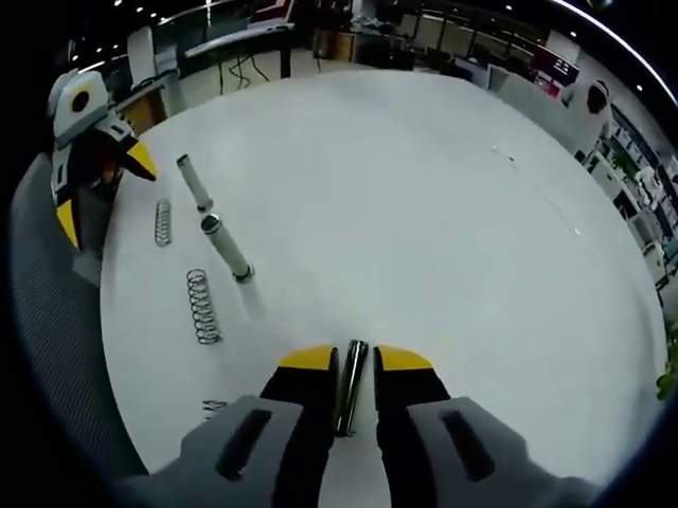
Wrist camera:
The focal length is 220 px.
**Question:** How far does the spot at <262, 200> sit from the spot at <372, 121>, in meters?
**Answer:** 0.216 m

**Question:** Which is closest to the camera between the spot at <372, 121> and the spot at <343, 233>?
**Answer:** The spot at <343, 233>

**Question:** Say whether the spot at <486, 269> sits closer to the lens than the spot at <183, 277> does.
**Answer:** No

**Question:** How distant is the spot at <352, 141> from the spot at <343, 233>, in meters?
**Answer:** 0.147 m

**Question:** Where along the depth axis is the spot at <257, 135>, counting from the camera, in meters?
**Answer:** 0.255 m

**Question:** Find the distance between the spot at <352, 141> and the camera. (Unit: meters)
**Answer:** 0.255 m

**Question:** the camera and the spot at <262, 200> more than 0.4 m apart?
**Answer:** No

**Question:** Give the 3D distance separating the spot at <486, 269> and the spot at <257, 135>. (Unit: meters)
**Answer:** 0.307 m

